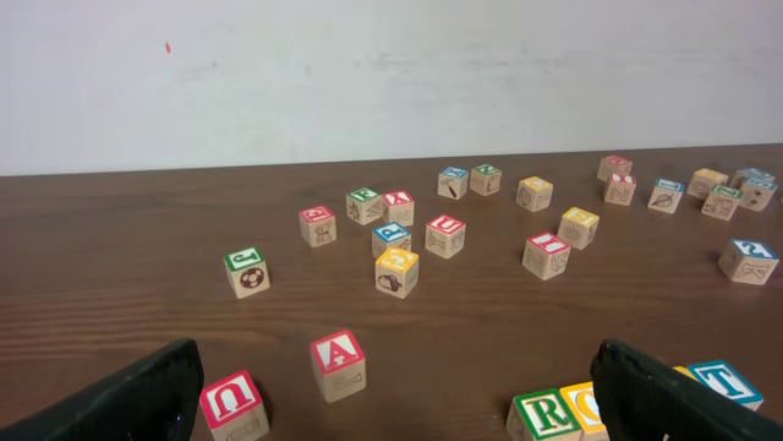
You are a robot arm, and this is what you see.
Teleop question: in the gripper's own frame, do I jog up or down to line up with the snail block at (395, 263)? down
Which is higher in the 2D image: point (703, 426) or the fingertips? the fingertips
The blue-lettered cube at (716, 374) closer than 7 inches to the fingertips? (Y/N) N
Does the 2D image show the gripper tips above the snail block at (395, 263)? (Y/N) N
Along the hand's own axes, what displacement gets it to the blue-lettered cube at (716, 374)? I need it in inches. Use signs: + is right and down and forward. 8.2, 5.0, 4.5
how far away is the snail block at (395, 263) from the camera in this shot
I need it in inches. 13.7
